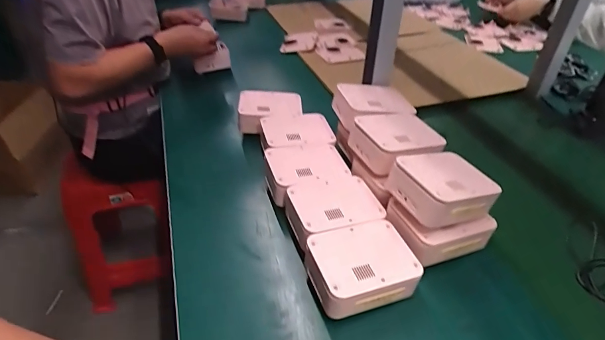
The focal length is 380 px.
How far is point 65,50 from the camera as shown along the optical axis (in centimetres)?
71.4

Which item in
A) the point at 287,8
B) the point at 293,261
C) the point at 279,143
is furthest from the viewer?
the point at 287,8

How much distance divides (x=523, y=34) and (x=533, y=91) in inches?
17.99

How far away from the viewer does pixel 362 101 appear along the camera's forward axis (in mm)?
691

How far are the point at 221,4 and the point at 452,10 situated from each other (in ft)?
2.636

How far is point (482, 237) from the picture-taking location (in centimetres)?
52.0

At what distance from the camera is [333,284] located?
0.445 metres

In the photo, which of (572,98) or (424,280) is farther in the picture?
(572,98)

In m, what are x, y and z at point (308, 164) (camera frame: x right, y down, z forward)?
(0.009, -0.009, 0.619)

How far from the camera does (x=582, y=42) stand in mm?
1199

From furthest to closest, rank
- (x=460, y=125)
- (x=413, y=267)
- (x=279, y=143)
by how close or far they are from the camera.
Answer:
(x=460, y=125) → (x=279, y=143) → (x=413, y=267)

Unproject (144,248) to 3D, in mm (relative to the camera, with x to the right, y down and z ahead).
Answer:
(-655, 326, 1588)

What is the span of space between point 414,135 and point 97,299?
109.2cm

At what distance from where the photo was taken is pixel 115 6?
0.779m

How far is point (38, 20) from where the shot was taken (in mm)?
708

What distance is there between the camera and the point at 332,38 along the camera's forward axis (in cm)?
117.9

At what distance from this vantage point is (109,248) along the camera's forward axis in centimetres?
160.6

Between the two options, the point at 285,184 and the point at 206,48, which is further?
the point at 206,48

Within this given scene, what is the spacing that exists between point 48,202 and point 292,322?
1.558 meters

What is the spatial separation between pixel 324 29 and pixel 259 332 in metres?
1.002

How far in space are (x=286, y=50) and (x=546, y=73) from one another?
2.146 feet

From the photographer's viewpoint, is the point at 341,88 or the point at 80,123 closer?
the point at 341,88

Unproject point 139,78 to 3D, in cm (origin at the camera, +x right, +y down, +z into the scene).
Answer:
(-37.8, -21.3, 89.0)
